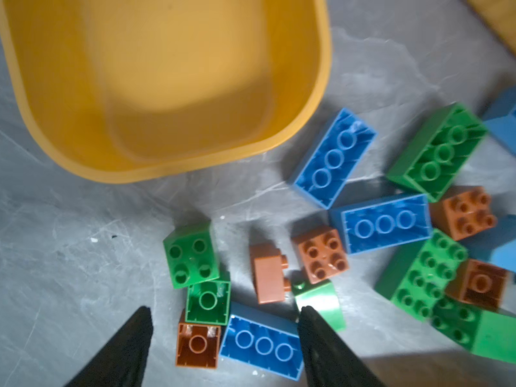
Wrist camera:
1. If you flipped this picture across its vertical axis, on which side of the small green brick at pixel (425, 168) would the small reddish-brown studded plastic brick at pixel (318, 245) be: right or left?
A) right
B) left
A)
2. If the image were rotated 90 degrees counterclockwise, would the small reddish-brown studded plastic brick at pixel (318, 245) be above or below the reddish-brown lego at pixel (462, 215)?
A) above
B) below
B)
3. Which way do you tap the small green brick at pixel (425, 168), right or left in this view, to open the gap between it and the blue brick at pixel (318, 179)?
A) left
B) right
B)
4. Splitting the image down the middle and listing items per half, on which half's list, left or right, does the reddish-brown lego at pixel (462, 215) appear?
A) right
B) left
A)
